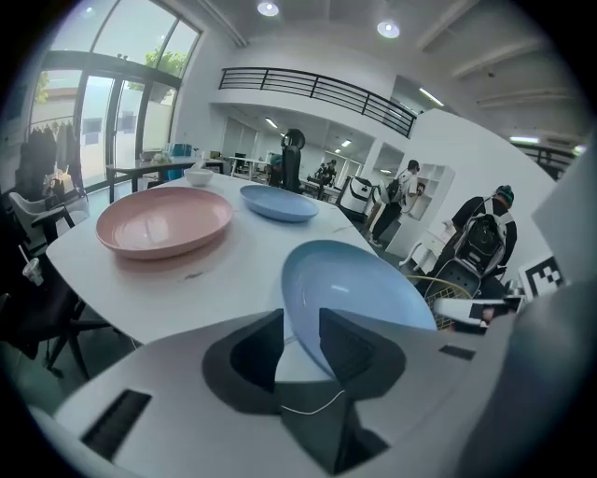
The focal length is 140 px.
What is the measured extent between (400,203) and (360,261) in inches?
105.84

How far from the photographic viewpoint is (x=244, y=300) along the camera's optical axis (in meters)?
0.15

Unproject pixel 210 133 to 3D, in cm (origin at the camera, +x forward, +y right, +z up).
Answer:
(376.8, -314.1, 383.5)

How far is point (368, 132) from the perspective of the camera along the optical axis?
3082 mm

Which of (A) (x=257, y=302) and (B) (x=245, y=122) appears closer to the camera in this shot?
(A) (x=257, y=302)

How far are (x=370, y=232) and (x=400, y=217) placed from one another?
91.2cm

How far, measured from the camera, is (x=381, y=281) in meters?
0.18

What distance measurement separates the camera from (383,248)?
8.158 ft

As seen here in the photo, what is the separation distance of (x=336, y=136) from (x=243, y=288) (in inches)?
244.67

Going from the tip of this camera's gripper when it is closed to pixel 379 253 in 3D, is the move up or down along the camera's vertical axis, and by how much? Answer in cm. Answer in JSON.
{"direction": "down", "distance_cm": 16.6}

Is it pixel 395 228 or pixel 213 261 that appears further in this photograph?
pixel 395 228

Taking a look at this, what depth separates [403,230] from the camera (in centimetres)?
218.1

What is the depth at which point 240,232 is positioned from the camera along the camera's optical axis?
0.26 metres

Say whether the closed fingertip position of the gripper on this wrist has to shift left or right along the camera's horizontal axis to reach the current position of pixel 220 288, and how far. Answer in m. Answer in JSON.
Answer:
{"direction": "left", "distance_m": 0.103}

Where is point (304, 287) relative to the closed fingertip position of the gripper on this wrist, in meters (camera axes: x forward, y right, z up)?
(0.039, -0.002, 0.003)

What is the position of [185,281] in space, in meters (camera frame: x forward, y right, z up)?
(0.141, -0.139, -0.050)

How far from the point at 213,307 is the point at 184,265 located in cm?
7.7

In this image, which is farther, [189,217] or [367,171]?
[367,171]

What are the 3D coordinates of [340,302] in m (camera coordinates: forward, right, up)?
(0.152, 0.049, -0.071)

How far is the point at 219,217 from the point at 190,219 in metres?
0.06

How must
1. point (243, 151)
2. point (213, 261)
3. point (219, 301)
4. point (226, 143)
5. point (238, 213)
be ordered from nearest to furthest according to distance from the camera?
1. point (219, 301)
2. point (213, 261)
3. point (238, 213)
4. point (226, 143)
5. point (243, 151)

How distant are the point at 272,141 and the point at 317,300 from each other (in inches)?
298.39

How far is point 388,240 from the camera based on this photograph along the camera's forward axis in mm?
2765

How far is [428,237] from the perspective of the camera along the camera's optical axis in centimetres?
165.0

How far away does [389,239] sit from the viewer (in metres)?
2.74

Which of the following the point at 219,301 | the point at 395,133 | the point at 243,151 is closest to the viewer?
the point at 219,301

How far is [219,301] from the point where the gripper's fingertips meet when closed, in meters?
0.10
